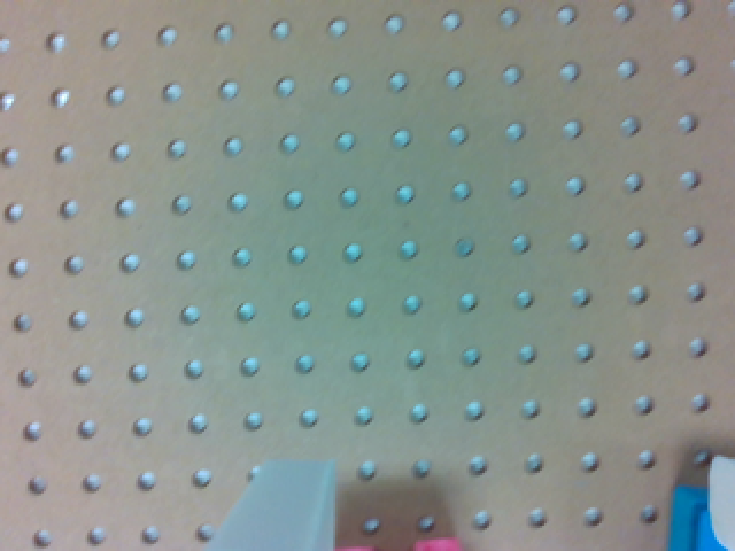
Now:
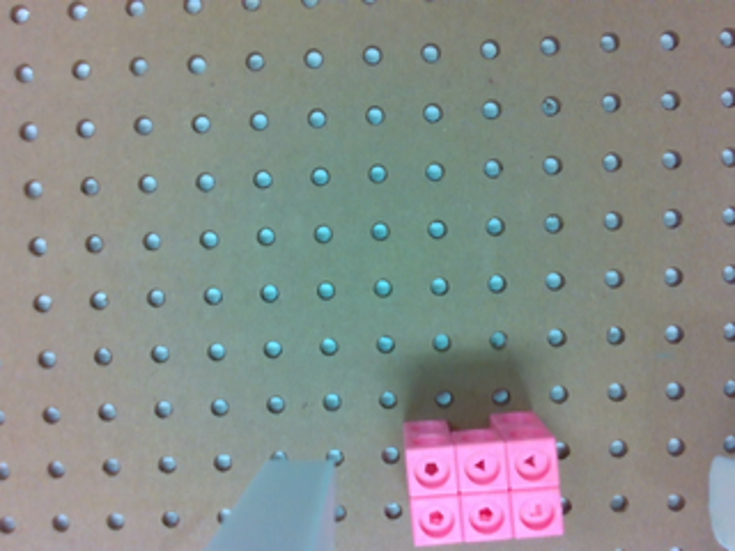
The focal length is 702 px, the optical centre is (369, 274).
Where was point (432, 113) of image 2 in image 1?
[355, 253]
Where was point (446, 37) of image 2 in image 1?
[366, 184]
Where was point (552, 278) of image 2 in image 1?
[472, 408]
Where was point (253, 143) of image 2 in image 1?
[186, 283]
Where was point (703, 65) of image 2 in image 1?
[609, 208]
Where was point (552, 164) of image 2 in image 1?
[467, 300]
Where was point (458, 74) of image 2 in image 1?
[377, 218]
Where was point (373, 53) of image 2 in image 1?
[298, 199]
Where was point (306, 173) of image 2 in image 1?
[236, 310]
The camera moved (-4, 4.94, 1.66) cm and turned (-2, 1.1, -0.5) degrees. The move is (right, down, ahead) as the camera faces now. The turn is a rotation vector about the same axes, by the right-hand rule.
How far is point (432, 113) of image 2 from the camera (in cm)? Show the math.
Match in image 1: (355, 253)
Lens distortion: small
Without the rotation = (355, 253) rotated by (2, -1.1, 0.5) degrees = (342, 228)
Disparity in y = 228 − 113 = 115 px
Pixels from centre = 228 − 274 = -46 px
Depth = (focal length × move down − pixels from centre × move ahead) ÷ disparity = (702 × 4.94 − (-46) × 1.66) ÷ 115 = (3467.88 − (-76.36)) ÷ 115 = 3544.24 ÷ 115 = 30.8 cm
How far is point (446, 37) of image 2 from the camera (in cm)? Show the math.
Match in image 1: (366, 184)
Lens distortion: small
Without the rotation = (366, 184) rotated by (2, -1.1, 0.5) degrees = (353, 159)
Disparity in y = 159 − 37 = 122 px
Pixels from centre = 159 − 274 = -115 px
Depth = (focal length × move down − pixels from centre × move ahead) ÷ disparity = (702 × 4.94 − (-115) × 1.66) ÷ 122 = (3467.88 − (-190.9)) ÷ 122 = 3658.78 ÷ 122 = 30.0 cm
